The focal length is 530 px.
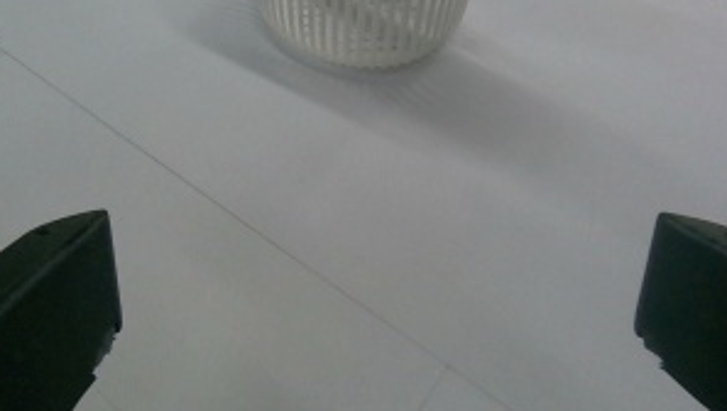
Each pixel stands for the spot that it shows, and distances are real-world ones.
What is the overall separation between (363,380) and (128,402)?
0.303 feet

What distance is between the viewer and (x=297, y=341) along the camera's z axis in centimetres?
21.6

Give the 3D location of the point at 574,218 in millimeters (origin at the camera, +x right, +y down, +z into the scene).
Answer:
(96, 6, 250)

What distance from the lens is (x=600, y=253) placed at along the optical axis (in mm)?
241

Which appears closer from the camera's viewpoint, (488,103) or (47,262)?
(47,262)

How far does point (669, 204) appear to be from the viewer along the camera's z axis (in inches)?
10.06

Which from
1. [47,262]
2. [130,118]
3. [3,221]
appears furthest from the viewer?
[130,118]

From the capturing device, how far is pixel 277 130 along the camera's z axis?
27.3 cm

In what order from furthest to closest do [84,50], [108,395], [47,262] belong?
[84,50] > [108,395] > [47,262]

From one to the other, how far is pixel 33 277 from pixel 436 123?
0.764 feet

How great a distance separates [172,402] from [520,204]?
174 millimetres

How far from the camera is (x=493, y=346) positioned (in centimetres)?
21.8

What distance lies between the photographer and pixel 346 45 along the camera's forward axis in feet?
0.904

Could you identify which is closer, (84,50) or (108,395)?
(108,395)

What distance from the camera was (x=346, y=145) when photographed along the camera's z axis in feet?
0.883

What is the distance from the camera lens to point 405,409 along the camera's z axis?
8.02 inches

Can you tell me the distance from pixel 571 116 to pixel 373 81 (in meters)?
0.105

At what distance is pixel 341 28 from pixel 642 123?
6.36 inches

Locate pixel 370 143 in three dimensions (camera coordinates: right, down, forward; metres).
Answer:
(0.003, -0.032, 0.270)

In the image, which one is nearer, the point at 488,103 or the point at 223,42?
the point at 488,103

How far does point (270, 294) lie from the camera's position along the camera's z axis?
0.742 feet

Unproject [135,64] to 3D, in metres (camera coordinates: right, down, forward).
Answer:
(-0.131, -0.081, 0.296)

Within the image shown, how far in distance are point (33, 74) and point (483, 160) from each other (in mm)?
255
